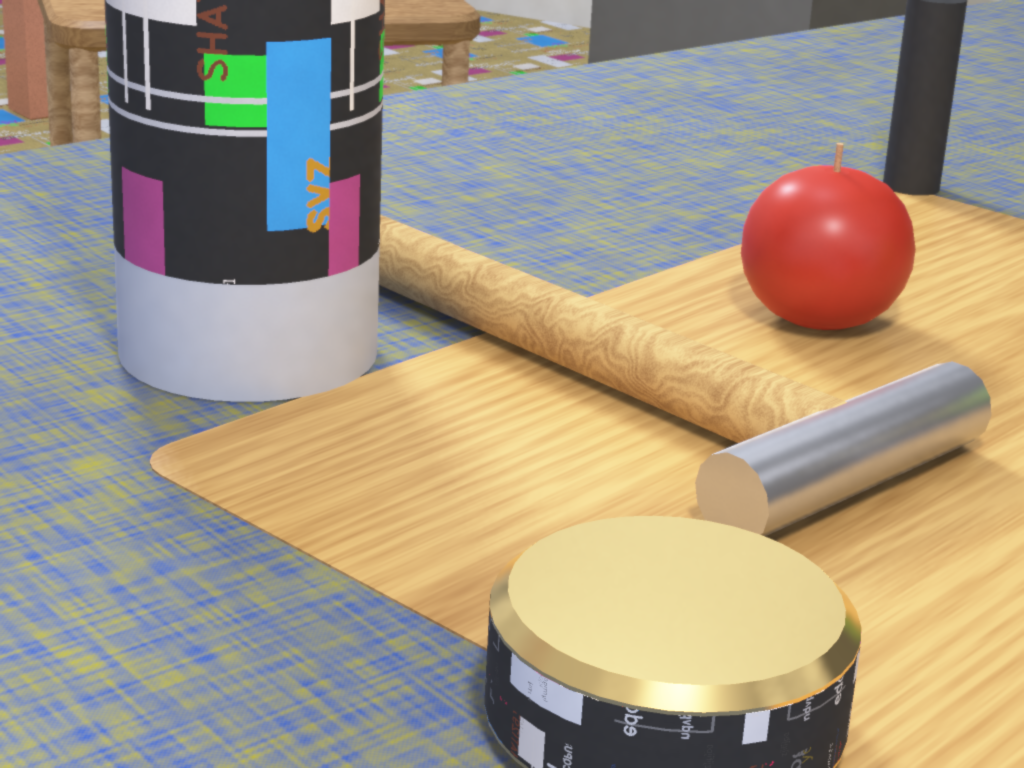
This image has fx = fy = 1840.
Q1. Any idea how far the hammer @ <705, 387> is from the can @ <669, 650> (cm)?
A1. Approximately 18.7 cm.

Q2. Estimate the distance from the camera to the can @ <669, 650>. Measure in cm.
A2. Approximately 39.6 cm.

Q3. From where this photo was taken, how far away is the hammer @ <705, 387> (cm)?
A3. Approximately 57.3 cm.

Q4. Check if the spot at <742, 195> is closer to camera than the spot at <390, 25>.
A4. Yep.

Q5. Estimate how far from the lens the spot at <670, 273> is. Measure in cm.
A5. Approximately 72.6 cm.

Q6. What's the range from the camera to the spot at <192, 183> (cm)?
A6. Approximately 56.4 cm.

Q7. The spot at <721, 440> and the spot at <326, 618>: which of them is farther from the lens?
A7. The spot at <721, 440>.

